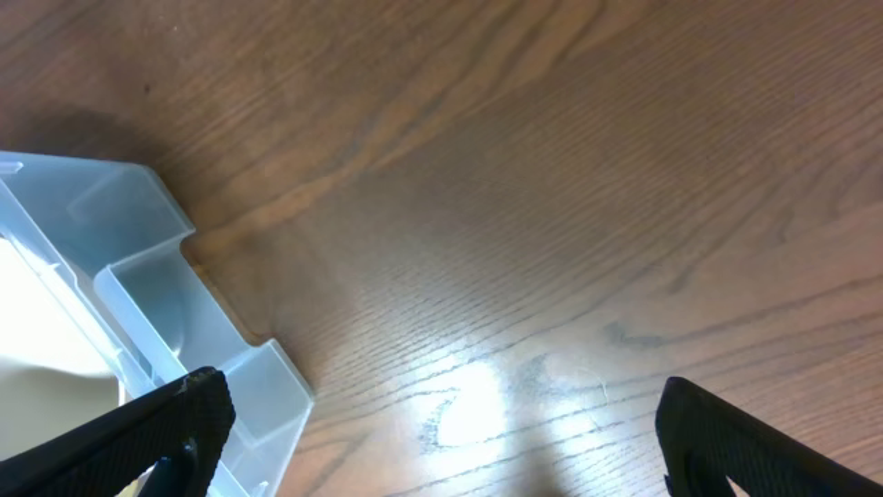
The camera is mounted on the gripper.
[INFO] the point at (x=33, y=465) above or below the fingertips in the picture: below
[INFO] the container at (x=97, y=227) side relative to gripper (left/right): left
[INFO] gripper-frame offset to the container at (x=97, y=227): left 21.1 cm; down 3.1 cm; forward 18.0 cm
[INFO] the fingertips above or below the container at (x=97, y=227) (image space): below
